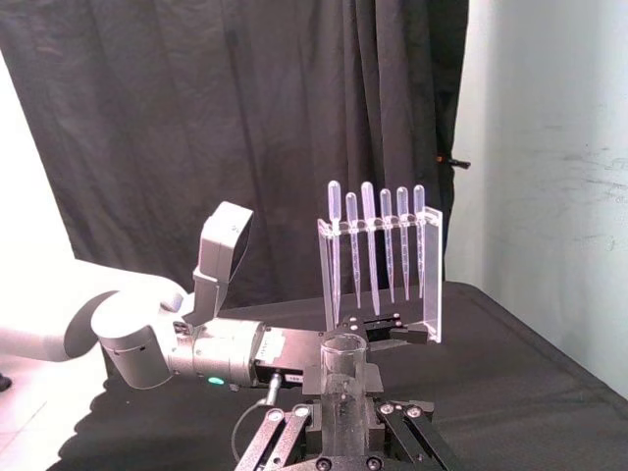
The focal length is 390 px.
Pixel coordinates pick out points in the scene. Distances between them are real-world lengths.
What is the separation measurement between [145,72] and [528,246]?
3.741 feet

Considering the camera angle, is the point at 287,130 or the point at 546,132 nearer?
the point at 546,132

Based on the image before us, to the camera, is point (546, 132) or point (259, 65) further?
point (259, 65)

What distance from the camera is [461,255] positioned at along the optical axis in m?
1.410

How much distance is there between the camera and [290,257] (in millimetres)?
1222

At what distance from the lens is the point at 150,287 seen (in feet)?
1.209

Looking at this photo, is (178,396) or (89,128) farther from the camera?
(89,128)

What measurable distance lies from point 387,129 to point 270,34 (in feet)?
1.617

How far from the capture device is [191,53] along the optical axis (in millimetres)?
1061

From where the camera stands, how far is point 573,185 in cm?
81.9

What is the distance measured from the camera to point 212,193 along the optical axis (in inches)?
45.86

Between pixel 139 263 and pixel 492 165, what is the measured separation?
3.659ft

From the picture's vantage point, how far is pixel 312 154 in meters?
1.124

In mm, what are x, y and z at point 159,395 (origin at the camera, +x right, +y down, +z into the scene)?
(-208, 203, 505)

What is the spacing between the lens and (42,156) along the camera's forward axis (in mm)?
1101

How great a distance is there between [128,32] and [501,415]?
3.990 ft

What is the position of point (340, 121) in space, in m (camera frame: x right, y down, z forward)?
(0.059, -0.319, 1.023)

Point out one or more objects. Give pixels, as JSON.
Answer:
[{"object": "slim clear tube", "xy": [343, 392]}]
